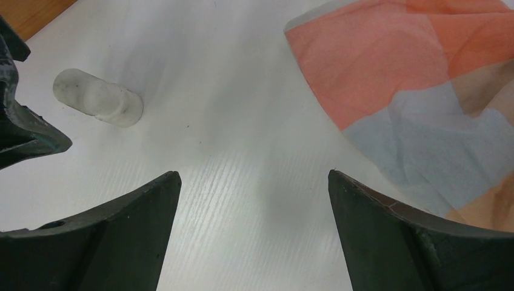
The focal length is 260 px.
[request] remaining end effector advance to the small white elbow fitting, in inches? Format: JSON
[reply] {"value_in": 3.4}
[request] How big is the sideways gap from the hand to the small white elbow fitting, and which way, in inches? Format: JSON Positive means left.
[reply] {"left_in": 5.3}
